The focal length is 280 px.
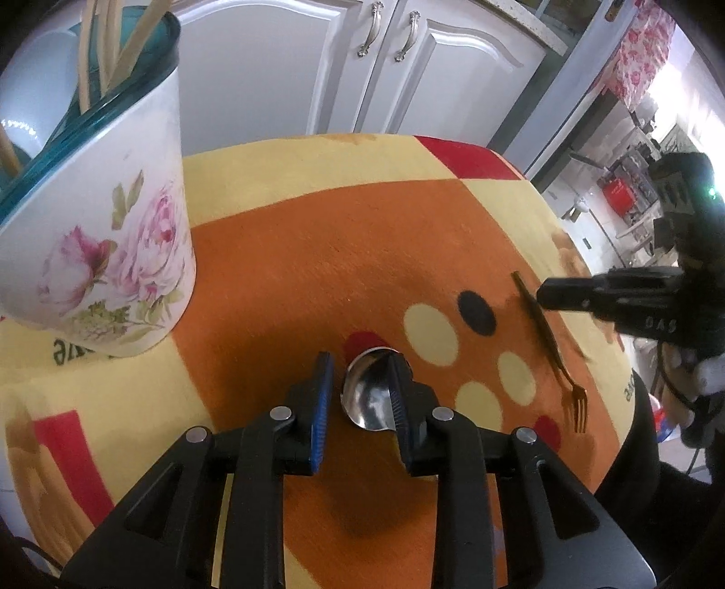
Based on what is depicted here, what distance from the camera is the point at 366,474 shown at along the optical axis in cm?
11.5

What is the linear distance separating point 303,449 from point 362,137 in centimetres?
25.5

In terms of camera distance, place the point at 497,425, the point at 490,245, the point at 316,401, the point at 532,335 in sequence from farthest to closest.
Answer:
the point at 490,245, the point at 532,335, the point at 497,425, the point at 316,401

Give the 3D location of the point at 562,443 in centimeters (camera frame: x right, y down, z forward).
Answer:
(15.2, 11.0, 14.4)

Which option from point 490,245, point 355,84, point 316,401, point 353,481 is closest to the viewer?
point 316,401

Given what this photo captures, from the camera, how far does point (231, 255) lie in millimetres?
150

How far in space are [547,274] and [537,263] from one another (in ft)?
0.046

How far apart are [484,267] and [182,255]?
0.644 feet

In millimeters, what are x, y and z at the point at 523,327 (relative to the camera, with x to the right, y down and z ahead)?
(122, 23, 180)

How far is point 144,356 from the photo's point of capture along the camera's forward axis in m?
0.112

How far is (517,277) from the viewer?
0.660 feet

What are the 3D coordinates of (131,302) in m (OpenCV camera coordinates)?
(-0.084, 0.002, 0.078)

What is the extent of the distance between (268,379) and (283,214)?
0.104 metres

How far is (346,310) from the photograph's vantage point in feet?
0.501

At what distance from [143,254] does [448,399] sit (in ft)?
0.519

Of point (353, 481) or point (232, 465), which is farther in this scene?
point (353, 481)

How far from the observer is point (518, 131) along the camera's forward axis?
0.595m

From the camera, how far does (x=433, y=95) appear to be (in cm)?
45.8

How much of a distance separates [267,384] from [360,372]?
4.6 cm

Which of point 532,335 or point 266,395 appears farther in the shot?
point 532,335

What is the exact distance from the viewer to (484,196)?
24.2cm

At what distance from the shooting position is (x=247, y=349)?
5.10 inches

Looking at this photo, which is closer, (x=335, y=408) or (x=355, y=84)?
(x=335, y=408)
